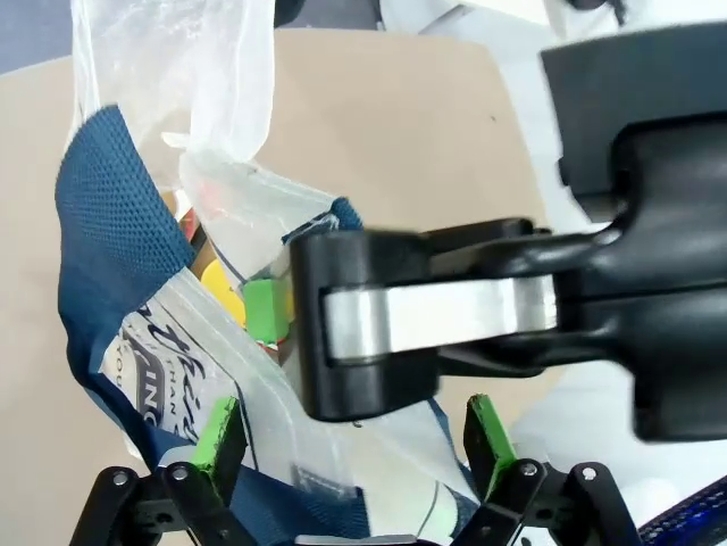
> Which has more distance from the camera: the spot at (594, 480) or the spot at (360, 182)?
the spot at (360, 182)
> distance from camera to the spot at (376, 160)? Roughly is fine.
50 centimetres
> If I'm looking through this camera, how far away is the spot at (423, 370)? Roughly is fine.
6 centimetres
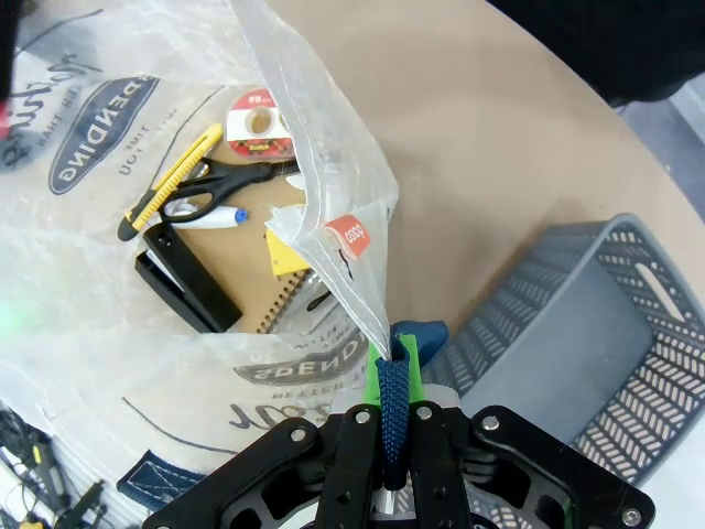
> Which has more distance from the camera: the spot at (522, 207) or the spot at (586, 483)?
the spot at (522, 207)
> distance from camera to the spot at (367, 424)? Roughly is fine.
10 centimetres
> If I'm looking through this camera, how far away is the spot at (304, 13)? Roughly is fine.
36 centimetres
